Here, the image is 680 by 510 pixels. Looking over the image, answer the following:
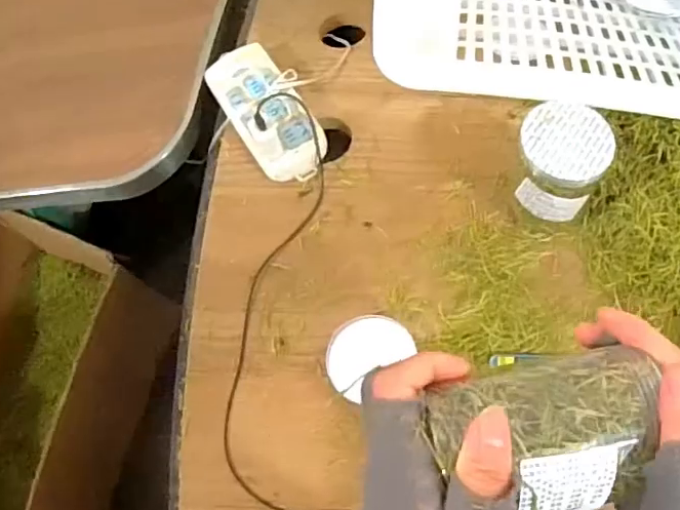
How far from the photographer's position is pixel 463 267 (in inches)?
23.90

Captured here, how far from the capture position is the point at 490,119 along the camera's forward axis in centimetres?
66.9

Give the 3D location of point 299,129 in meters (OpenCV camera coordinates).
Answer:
(-0.046, -0.132, 0.660)

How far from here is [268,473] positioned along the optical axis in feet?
1.85

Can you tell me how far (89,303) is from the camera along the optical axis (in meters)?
1.34

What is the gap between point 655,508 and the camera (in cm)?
26.0

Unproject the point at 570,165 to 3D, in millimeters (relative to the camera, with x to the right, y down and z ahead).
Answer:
(195, -82, 517)

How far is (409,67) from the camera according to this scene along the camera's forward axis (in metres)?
0.56

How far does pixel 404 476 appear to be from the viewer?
26.1cm

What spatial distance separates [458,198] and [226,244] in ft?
0.80

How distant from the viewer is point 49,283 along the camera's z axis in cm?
138.6

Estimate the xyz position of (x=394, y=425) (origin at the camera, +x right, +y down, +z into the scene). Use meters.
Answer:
(0.023, 0.075, 0.273)

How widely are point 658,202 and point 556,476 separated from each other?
1.316ft

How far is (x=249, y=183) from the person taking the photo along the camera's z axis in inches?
26.77
